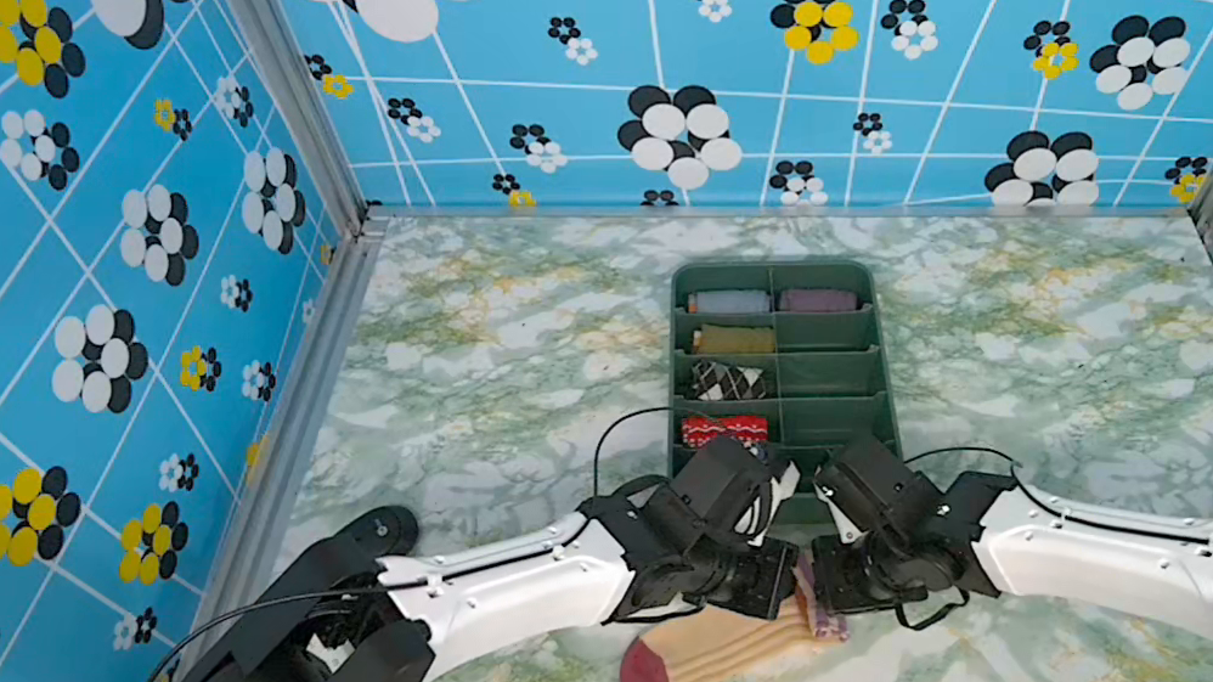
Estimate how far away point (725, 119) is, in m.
1.166
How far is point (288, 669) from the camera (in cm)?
46.8
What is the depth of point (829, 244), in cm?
119.2
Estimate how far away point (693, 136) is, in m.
1.180
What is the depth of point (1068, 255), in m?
1.179
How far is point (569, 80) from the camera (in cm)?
109.2
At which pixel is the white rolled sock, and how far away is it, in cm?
(720, 300), 105.3 cm
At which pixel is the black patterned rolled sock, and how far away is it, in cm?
(718, 382), 97.7 cm
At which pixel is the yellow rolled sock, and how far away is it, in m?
(715, 339), 1.010 m
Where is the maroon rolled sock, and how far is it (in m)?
(795, 300), 1.054 m
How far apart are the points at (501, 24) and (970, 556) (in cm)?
79.2
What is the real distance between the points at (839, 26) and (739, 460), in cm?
59.0
